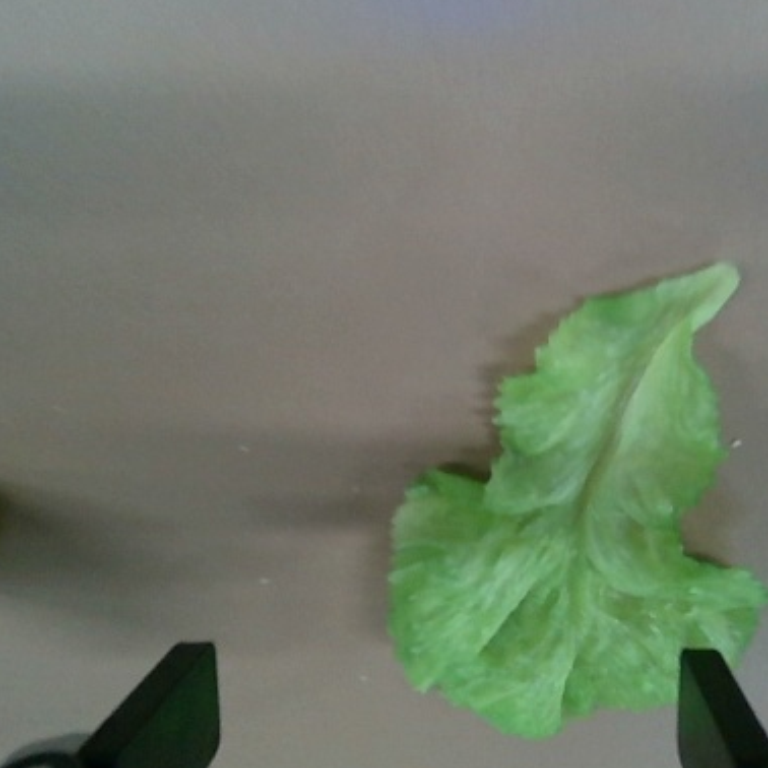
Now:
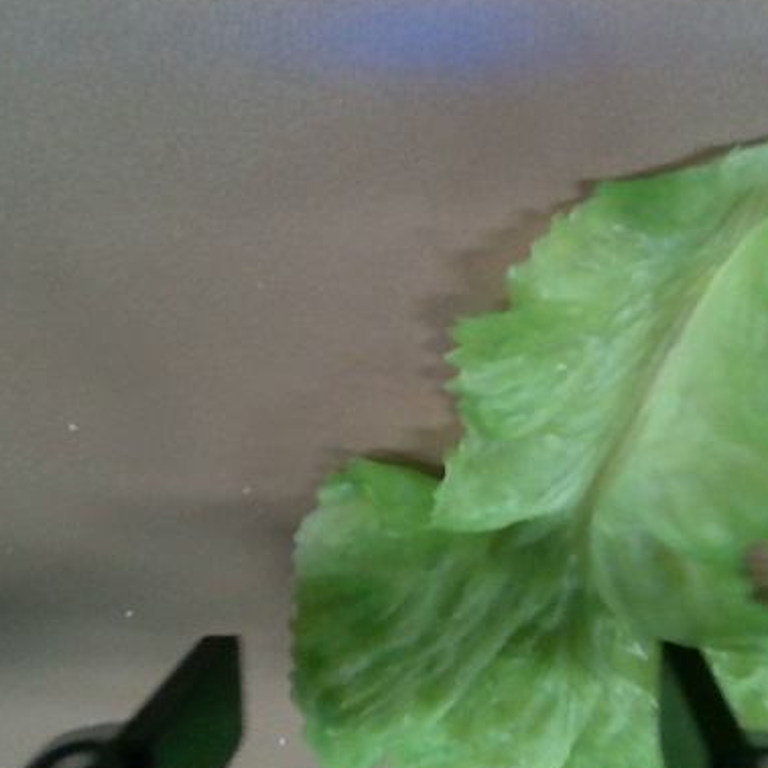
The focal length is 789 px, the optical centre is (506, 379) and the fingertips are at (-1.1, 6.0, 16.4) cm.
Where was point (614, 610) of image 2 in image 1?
[600, 570]
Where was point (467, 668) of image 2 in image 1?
[501, 610]
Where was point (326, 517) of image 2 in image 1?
[411, 507]
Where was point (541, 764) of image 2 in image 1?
[554, 676]
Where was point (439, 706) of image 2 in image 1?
[483, 638]
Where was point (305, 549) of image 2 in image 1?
[399, 529]
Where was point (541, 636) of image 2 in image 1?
[551, 590]
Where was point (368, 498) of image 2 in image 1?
[440, 494]
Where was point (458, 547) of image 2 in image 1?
[497, 526]
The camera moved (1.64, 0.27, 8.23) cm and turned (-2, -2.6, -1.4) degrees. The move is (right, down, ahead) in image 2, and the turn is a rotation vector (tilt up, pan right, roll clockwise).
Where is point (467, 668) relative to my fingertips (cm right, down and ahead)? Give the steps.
Same point in image 1: (501, 610)
Lens distortion: small
Corrected for the turn = (501, 610) rotated by (2, 2.6, 1.4) degrees = (531, 581)
Parallax in y = 581 - 668 = -87 px
Pixels from centre = 581 - 379 = 202 px
Depth = (focal length * move down - pixels from centre * move ahead) / parallax = (789 * 0.27 - 202 * 8.23) / (-87) = (213.03 - 1662.46) / (-87) = -1449.43 / (-87) = 16.7 cm
Right of the camera = (x - centre x) * depth / focal length = (467 - 506) * 16.7 / 789 = -0.8 cm
Down from the camera = (y - centre y) * depth / focal length = (668 - 379) * 16.7 / 789 = 6.1 cm
From the fingertips = (right, down, depth) - fingertips = (-0.8, 6.1, 16.7) - (-1.1, 6.0, 16.4) = (0.3, 0.1, 0.3) cm
Between the fingers? yes
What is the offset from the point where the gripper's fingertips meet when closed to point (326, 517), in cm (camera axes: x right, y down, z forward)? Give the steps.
Same point in image 1: (411, 507)
Lens distortion: small
Corrected for the turn = (411, 507) rotated by (2, 2.6, 1.4) degrees = (445, 476)
Parallax in x = 445 - 326 = 119 px
Pixels from centre = 445 - 506 = -61 px
Depth = (focal length * move right - pixels from centre * move ahead) / parallax = (789 * 1.64 - (-61) * 8.23) / 119 = (1293.96 - (-502.03)) / 119 = 1795.99 / 119 = 15.1 cm
Right of the camera = (x - centre x) * depth / focal length = (326 - 506) * 15.1 / 789 = -3.4 cm
Down from the camera = (y - centre y) * depth / focal length = (517 - 379) * 15.1 / 789 = 2.6 cm
From the fingertips = (right, down, depth) - fingertips = (-3.4, 2.6, 15.1) - (-1.1, 6.0, 16.4) = (-2.3, -3.4, -1.3) cm
Between the fingers? no
